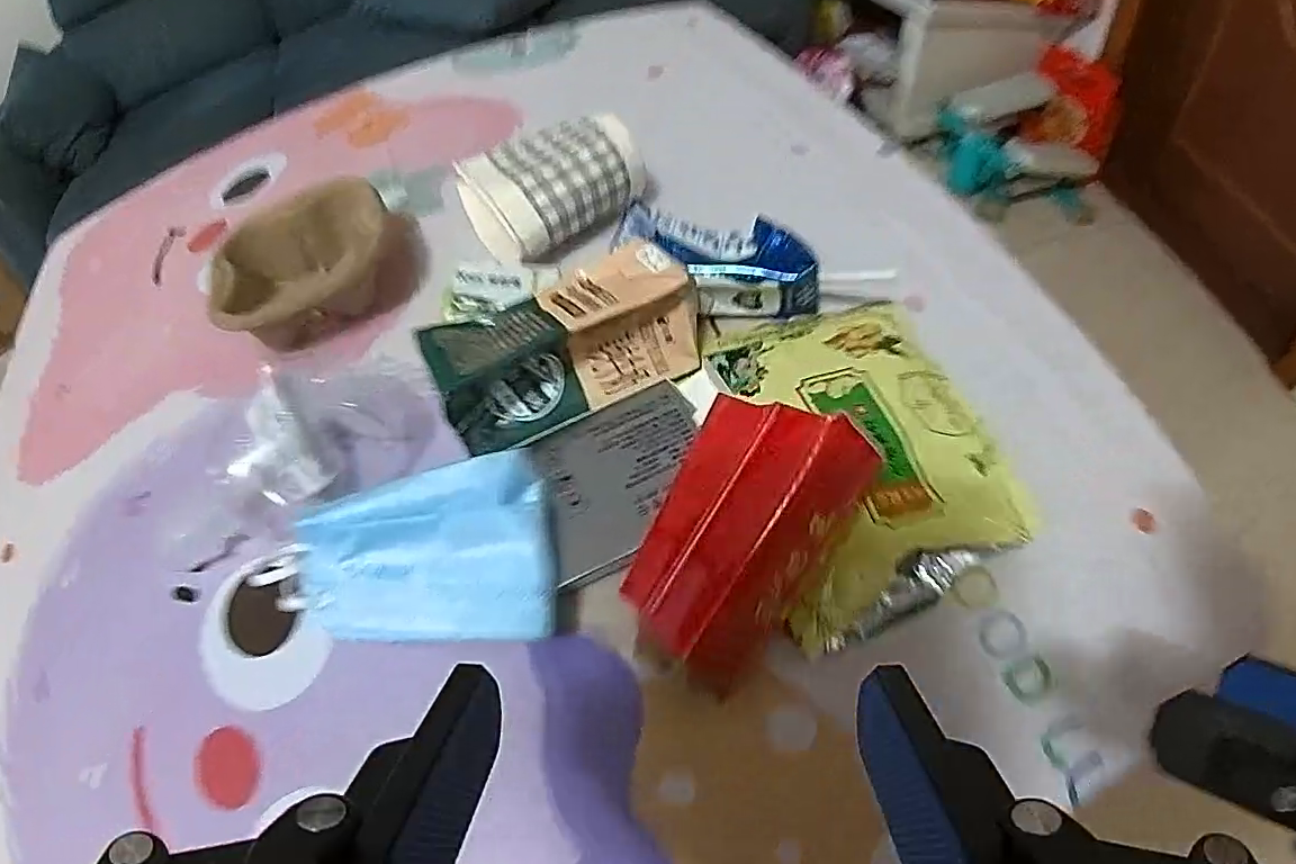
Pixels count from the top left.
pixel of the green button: Green button not found
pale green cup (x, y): Not in view
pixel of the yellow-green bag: [910, 464]
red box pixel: [749, 520]
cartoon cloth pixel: [145, 644]
